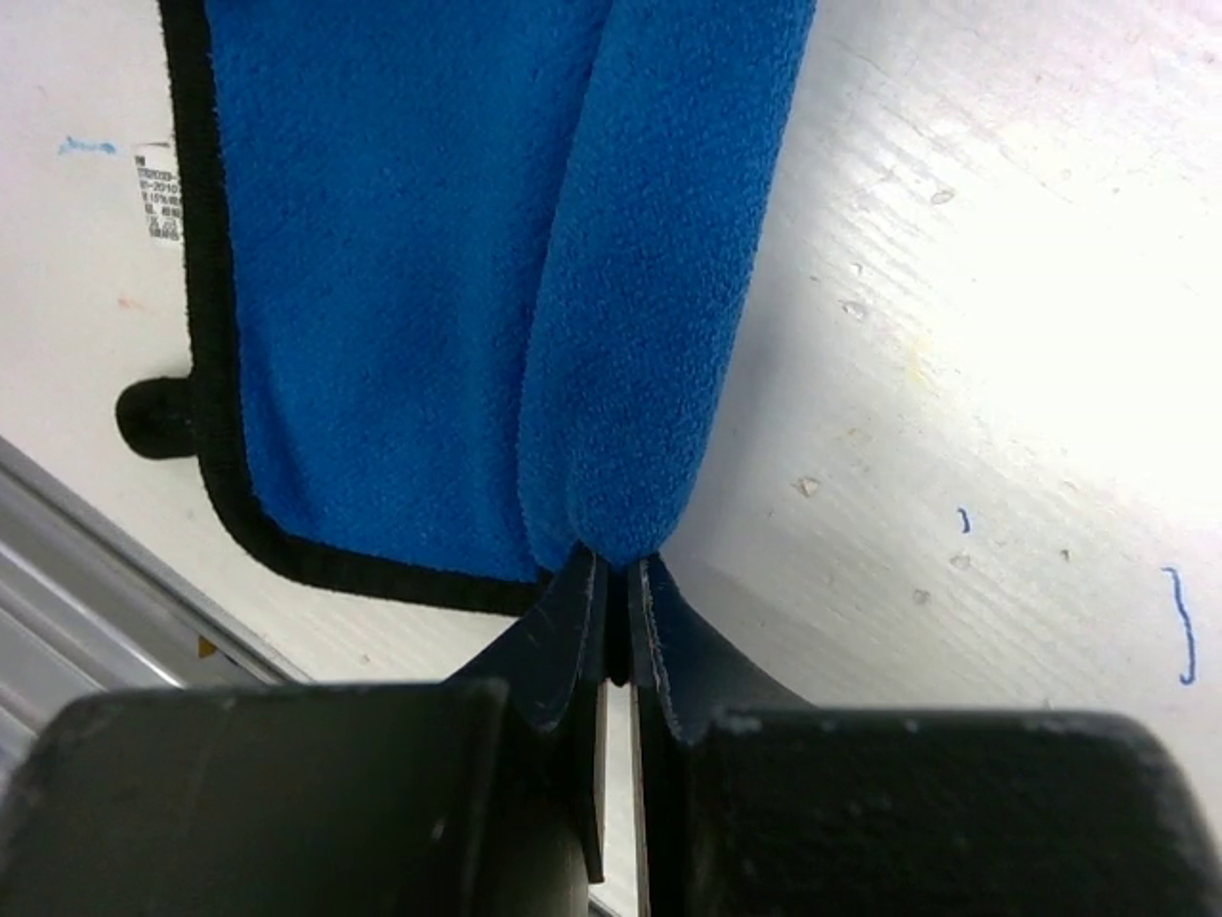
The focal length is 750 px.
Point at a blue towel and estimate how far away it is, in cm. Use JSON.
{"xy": [489, 205], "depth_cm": 13.4}
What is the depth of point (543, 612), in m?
0.104
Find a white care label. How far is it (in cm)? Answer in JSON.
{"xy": [155, 157], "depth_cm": 17.2}
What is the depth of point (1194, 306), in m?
0.131
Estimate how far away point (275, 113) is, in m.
0.140
